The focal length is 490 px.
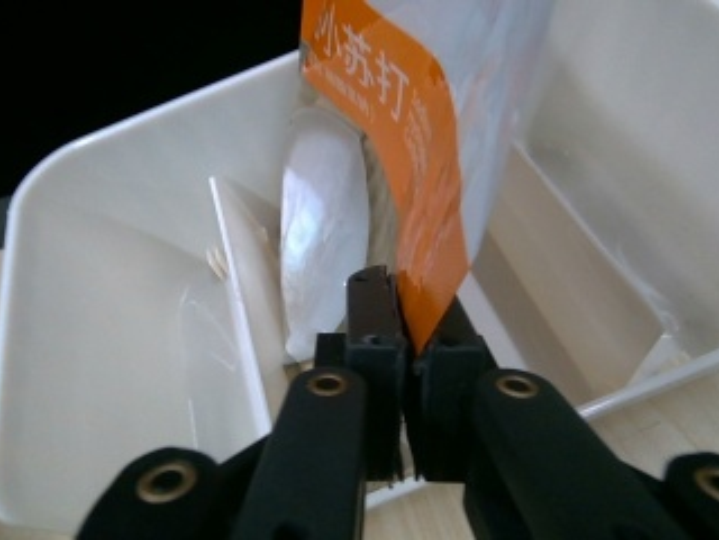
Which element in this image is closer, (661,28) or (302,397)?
(302,397)

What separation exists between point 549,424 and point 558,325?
138mm

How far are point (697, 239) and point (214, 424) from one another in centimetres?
20.3

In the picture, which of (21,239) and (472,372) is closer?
(472,372)

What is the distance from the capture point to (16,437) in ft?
0.402

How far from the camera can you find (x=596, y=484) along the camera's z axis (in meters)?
0.053

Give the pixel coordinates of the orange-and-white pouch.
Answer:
[407, 145]

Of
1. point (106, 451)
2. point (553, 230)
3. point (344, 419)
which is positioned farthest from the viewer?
point (553, 230)

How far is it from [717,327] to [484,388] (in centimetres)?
15.7

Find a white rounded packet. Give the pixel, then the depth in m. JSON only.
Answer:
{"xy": [324, 237], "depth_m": 0.161}

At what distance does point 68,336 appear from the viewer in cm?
15.9

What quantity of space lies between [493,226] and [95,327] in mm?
166

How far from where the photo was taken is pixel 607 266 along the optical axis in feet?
0.493

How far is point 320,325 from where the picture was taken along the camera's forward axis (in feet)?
0.519

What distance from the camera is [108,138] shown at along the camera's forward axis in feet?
0.578

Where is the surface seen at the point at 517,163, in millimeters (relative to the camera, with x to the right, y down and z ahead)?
(58, -39, 180)

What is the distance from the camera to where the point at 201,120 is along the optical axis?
7.17 inches

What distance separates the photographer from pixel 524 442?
0.195 ft

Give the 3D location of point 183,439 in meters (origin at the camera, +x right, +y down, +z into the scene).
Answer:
(-0.072, 0.069, 0.196)
